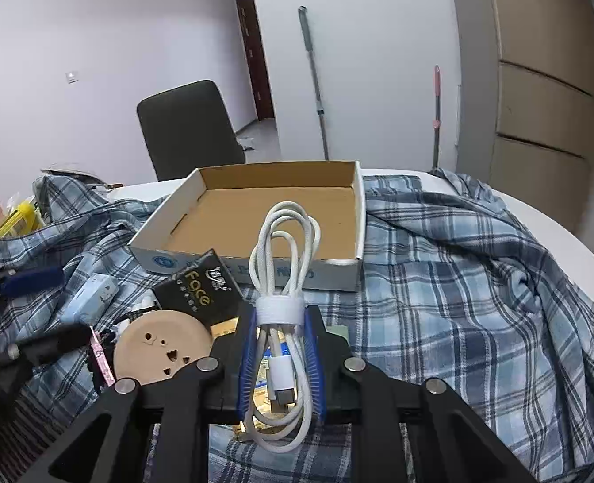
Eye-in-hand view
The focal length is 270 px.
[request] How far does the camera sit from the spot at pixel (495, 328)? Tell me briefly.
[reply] The spot at pixel (495, 328) sits about 17.0 cm away.
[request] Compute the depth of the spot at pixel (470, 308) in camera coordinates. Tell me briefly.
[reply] It's about 20.0 cm away.
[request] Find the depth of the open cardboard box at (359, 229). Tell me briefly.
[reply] The open cardboard box at (359, 229) sits about 24.7 cm away.
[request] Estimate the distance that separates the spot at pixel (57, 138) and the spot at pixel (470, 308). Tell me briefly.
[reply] About 201.0 cm apart.
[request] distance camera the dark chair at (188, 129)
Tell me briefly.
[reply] Approximately 96.6 cm.
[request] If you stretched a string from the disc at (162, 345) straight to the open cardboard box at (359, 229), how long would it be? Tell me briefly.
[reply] My estimate is 19.4 cm.
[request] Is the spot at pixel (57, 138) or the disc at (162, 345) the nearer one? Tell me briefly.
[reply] The closer one is the disc at (162, 345).
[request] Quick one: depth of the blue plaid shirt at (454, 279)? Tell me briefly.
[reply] 22.9 cm, roughly.
